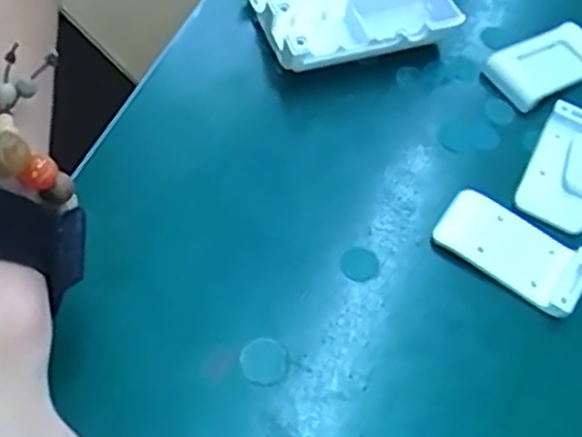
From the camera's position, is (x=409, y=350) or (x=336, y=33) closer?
(x=409, y=350)

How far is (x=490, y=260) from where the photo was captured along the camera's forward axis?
0.27m

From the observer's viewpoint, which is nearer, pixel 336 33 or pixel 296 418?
pixel 296 418

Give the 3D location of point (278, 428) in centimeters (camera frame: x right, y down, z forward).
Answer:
(-0.4, 6.8, 23.6)

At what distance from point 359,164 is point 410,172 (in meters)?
0.02

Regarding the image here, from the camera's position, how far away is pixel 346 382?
245 millimetres

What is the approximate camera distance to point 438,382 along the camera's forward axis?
0.25 meters

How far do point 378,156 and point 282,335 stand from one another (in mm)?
87

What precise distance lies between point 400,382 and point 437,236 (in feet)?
0.19

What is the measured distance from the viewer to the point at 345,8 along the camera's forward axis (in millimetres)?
321

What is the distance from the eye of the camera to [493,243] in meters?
0.27

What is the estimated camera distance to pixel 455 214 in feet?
0.92

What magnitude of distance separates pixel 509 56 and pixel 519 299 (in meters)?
0.11

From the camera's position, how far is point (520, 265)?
27.0 centimetres

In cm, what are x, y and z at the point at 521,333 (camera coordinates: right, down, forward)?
(8.2, 4.1, 25.8)

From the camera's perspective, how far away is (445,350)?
9.93 inches

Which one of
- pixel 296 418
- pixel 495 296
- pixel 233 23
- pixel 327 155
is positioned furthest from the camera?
pixel 233 23

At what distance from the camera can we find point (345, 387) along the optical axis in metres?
0.24

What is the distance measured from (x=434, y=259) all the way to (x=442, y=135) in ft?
0.19

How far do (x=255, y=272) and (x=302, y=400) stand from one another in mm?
51

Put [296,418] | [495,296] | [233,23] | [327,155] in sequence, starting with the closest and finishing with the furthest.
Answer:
[296,418]
[495,296]
[327,155]
[233,23]

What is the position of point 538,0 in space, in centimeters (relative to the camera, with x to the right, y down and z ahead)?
(11.6, -10.2, 34.4)
